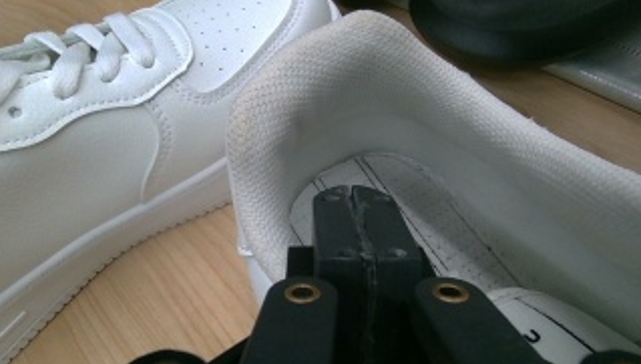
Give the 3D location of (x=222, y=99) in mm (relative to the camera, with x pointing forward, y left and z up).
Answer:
(175, 39, 33)

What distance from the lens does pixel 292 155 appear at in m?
0.125

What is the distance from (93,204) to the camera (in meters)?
0.168

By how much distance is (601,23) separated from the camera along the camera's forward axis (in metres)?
0.189

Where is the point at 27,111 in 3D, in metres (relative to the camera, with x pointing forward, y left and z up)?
(0.143, 0.097, 0.023)

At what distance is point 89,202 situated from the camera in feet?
0.548

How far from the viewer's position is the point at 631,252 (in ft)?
0.314

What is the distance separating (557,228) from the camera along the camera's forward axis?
11.5 cm

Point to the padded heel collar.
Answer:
(412, 91)

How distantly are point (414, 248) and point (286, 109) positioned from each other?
0.050 meters

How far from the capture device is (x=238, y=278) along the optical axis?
0.189 m

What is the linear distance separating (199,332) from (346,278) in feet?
0.408

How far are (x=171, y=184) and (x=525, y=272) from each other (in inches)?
5.42

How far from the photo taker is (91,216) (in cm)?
17.1

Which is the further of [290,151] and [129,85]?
[129,85]

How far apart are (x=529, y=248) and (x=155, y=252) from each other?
16.0 cm

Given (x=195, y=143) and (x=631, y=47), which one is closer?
(x=195, y=143)

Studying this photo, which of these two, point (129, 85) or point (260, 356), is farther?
point (129, 85)
